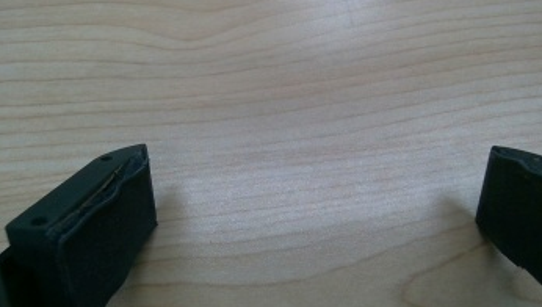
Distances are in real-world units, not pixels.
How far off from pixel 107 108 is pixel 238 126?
0.149 ft

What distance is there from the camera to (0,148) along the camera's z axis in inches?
4.39

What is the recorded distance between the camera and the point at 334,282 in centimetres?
9.0

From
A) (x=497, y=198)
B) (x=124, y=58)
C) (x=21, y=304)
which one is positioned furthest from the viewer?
(x=124, y=58)

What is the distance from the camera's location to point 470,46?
121 millimetres

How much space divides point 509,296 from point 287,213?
62 millimetres

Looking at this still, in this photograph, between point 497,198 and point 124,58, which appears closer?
point 497,198

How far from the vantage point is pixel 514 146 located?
0.343ft

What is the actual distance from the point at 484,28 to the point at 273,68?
8.1 centimetres

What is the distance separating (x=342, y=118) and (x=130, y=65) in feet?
0.253

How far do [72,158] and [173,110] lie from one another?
0.035 meters

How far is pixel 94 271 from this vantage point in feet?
0.212

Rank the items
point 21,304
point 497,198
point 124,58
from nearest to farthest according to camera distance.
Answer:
point 21,304 → point 497,198 → point 124,58

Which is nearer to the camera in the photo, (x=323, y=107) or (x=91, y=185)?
(x=91, y=185)

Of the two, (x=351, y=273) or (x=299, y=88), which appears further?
(x=299, y=88)

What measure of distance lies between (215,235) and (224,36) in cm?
7.3

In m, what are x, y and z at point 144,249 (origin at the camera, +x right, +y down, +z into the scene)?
(-0.035, 0.027, 0.096)

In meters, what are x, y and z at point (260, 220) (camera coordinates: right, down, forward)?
(-0.003, 0.019, 0.098)

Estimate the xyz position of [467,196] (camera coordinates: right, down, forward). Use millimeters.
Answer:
(58, 13, 98)

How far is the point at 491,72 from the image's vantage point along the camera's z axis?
11.6cm

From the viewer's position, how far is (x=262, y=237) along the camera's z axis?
0.096 metres

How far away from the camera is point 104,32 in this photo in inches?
5.10

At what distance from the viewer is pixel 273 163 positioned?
10.6 centimetres
